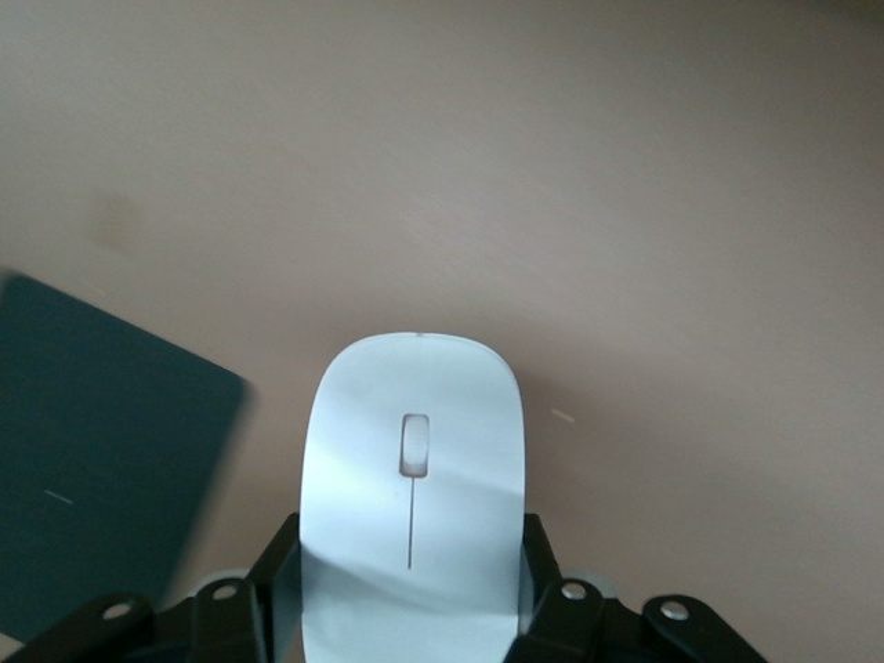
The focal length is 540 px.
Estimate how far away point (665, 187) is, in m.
0.263
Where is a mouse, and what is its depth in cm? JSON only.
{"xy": [412, 482], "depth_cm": 13.3}
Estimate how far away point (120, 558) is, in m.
0.310
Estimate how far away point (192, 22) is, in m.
0.276
